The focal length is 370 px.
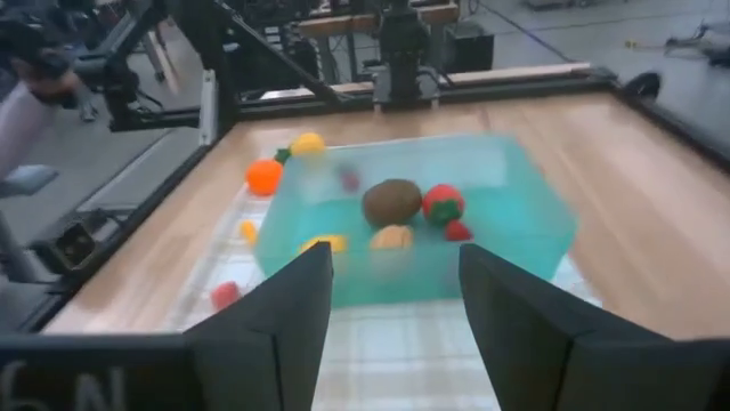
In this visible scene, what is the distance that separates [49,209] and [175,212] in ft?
8.379

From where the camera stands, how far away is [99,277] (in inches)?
15.92

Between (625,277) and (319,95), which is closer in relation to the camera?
(625,277)

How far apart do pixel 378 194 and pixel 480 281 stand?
0.299 metres

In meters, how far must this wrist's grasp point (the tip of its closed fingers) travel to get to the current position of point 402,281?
0.207

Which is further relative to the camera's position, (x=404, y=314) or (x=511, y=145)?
(x=511, y=145)

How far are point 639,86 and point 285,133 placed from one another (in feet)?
1.998

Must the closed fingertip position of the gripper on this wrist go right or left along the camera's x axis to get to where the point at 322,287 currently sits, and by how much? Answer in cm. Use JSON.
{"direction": "left", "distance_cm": 1.9}

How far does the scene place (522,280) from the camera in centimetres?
7.8

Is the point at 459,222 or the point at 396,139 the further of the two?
the point at 396,139

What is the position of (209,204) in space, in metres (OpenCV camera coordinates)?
(-0.211, 0.000, 0.506)

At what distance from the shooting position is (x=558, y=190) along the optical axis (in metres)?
0.439

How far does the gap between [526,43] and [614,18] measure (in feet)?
5.166

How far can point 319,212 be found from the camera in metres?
0.453

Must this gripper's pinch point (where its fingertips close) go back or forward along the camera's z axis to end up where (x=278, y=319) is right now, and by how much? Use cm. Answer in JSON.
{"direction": "back", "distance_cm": 4.6}

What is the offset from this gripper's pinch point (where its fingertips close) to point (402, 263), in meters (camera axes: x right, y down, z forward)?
(0.021, 0.028, 0.187)

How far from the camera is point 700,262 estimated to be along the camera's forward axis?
326 mm

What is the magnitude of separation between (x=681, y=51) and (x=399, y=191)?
4.417 meters

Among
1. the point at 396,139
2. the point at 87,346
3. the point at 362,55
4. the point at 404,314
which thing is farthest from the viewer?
the point at 362,55

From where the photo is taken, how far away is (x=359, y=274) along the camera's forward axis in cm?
30.6

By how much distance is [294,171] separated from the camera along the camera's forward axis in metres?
0.434

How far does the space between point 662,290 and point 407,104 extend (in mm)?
503

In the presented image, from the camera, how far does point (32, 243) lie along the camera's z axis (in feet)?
1.232

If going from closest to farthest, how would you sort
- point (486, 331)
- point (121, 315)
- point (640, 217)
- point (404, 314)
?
point (486, 331)
point (404, 314)
point (121, 315)
point (640, 217)

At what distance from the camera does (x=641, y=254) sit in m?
0.342

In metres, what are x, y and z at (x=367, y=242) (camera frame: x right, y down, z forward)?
(0.005, 0.040, 0.395)

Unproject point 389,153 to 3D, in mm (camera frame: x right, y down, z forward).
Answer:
(32, -61, 441)
